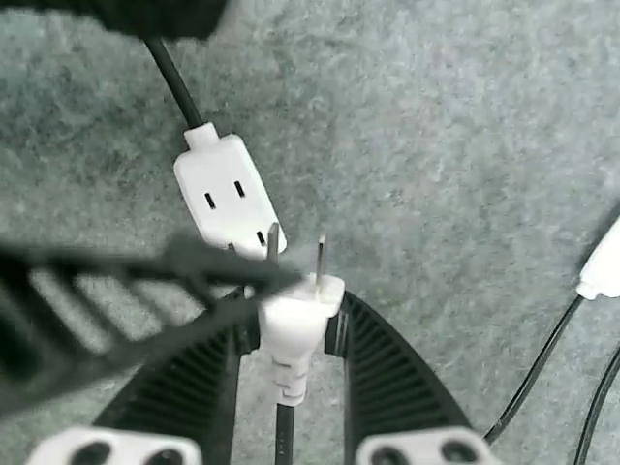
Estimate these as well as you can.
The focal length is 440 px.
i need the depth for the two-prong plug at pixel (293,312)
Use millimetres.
Roughly 118 mm.
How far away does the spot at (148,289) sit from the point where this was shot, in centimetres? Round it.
Looks like 19 cm.
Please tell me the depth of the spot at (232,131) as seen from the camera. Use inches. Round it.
About 7 in.
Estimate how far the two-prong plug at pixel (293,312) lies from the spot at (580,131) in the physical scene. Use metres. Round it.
I get 0.16 m.
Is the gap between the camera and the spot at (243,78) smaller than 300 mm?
Yes
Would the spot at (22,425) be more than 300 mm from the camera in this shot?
No
